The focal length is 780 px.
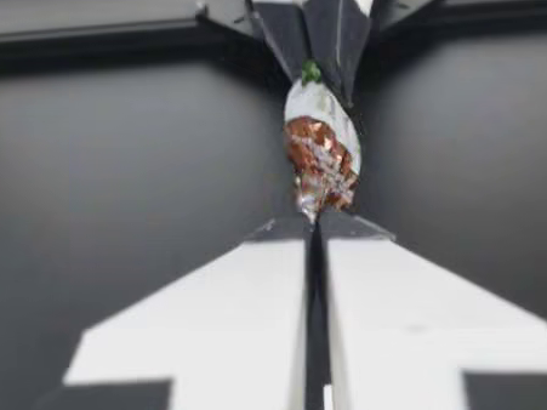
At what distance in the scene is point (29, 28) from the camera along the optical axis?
0.68 metres

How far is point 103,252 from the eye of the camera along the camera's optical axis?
0.45 m

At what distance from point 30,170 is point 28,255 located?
83 mm

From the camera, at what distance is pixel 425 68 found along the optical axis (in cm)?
55.3

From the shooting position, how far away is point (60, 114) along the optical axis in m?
0.57

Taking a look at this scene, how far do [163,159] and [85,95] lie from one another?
4.41 inches

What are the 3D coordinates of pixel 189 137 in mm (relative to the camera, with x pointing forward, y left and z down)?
(527, 56, -46)

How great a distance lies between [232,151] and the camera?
20.05 inches

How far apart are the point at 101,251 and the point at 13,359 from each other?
8.0 centimetres

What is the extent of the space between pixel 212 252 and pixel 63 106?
20.8 cm

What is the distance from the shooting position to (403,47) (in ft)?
1.90

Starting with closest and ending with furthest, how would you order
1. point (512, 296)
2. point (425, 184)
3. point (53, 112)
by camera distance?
point (512, 296) < point (425, 184) < point (53, 112)

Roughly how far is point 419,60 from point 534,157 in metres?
0.14

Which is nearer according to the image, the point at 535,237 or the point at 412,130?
the point at 535,237

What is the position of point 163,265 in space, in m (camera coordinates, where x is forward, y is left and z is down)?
(0.439, 0.061, 0.034)

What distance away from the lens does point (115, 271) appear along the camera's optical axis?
440 mm

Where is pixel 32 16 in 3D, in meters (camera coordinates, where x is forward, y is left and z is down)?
(0.697, 0.213, -0.167)

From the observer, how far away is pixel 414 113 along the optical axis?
1.691 feet

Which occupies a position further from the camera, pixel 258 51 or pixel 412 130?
pixel 258 51

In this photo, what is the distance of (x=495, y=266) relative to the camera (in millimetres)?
405

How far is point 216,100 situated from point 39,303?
0.660 feet

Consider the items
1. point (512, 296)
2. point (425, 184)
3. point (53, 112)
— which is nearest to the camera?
point (512, 296)
